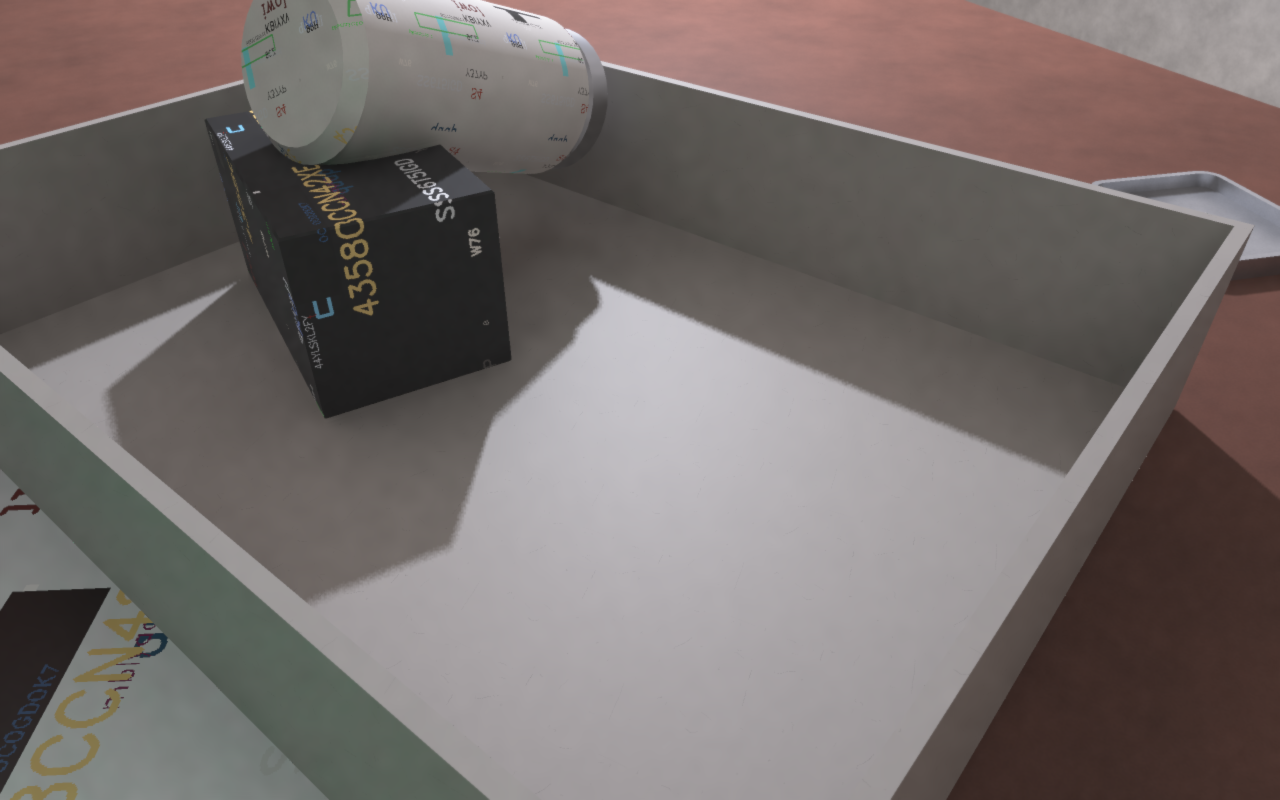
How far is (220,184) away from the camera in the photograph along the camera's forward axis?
43.3cm

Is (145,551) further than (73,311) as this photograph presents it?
No

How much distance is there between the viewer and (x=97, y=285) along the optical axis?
0.406 metres

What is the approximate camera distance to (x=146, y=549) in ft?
0.726

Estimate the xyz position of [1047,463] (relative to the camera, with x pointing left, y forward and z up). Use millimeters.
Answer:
(-141, 316, -22)

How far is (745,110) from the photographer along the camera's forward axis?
0.404 metres

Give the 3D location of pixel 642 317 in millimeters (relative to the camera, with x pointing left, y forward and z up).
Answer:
(-1, 394, 36)

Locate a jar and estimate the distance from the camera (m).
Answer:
[421,82], 0.332 m

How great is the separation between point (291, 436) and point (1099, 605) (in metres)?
0.272

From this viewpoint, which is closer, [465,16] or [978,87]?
[465,16]

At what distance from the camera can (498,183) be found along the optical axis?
1.667ft

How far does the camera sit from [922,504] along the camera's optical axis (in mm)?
299

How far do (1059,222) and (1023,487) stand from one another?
0.104 metres

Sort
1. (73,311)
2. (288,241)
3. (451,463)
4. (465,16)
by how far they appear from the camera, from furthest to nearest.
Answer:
1. (73,311)
2. (465,16)
3. (451,463)
4. (288,241)

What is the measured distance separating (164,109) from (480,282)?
0.596 ft

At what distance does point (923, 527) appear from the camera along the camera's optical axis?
11.45 inches

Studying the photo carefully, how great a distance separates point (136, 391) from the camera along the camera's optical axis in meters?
0.350

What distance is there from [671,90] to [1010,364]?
0.196m
